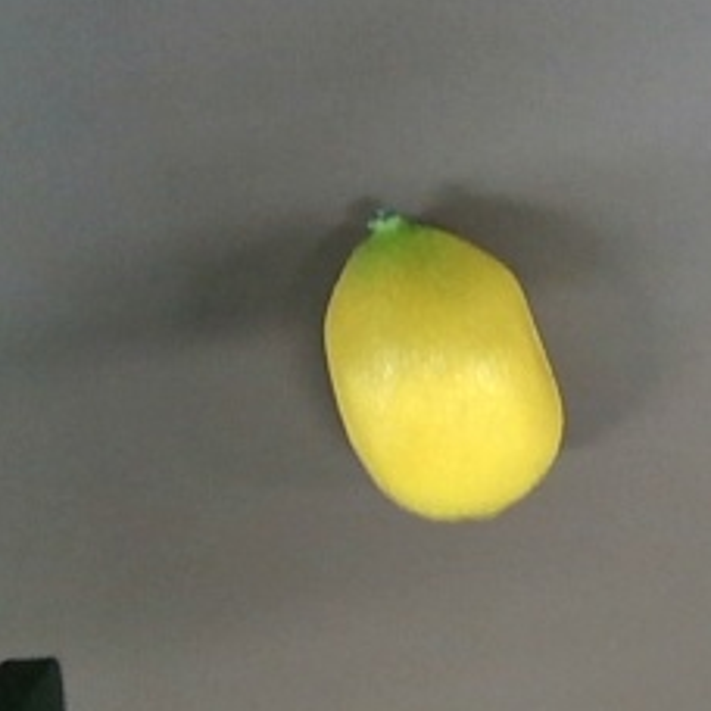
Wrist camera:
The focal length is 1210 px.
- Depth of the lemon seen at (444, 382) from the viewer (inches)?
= 12.4
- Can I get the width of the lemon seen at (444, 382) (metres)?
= 0.056
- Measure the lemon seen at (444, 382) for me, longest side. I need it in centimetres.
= 8.9
